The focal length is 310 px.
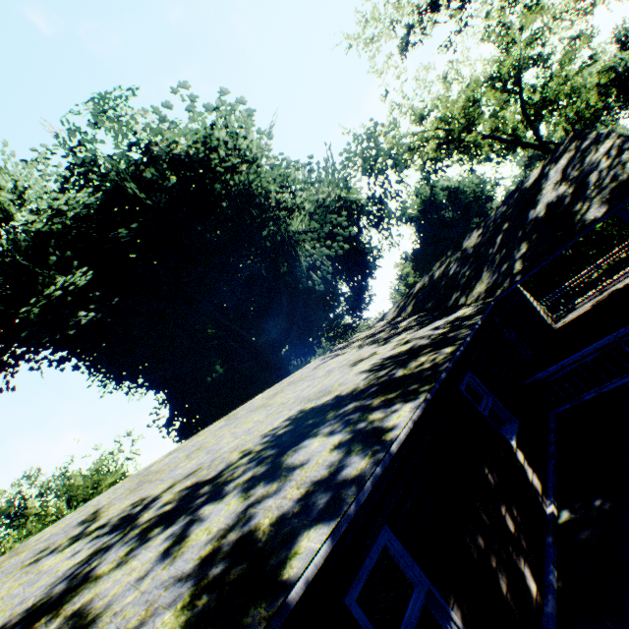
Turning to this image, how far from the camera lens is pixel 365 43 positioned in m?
18.2

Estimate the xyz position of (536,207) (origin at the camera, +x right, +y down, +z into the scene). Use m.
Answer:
(6.67, -3.21, 9.46)

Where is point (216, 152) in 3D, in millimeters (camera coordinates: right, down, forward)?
(-4305, -7117, 13844)

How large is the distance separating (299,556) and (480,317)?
238 inches

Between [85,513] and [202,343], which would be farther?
[202,343]

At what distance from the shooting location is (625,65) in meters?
57.1

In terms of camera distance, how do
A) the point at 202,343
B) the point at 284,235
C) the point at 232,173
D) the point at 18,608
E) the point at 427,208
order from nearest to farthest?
1. the point at 18,608
2. the point at 232,173
3. the point at 284,235
4. the point at 202,343
5. the point at 427,208

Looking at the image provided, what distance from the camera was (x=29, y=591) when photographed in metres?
3.63

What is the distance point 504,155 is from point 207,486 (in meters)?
50.1

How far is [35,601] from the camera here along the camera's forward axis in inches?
130

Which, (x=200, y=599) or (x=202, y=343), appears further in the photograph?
(x=202, y=343)

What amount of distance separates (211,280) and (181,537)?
489 inches

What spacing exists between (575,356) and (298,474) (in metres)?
8.35

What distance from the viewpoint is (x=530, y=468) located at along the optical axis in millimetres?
6539

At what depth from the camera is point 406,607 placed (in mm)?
6527

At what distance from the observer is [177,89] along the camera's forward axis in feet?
65.2

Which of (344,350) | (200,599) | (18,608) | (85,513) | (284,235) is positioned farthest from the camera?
(284,235)

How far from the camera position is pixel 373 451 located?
10.3 feet

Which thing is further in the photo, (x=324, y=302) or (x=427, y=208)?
(x=427, y=208)

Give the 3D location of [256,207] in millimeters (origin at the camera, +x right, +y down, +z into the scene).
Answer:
(-2824, -5150, 15188)

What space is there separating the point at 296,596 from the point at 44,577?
3.89m

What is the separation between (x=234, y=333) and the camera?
1867 cm

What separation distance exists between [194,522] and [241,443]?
2.22 metres
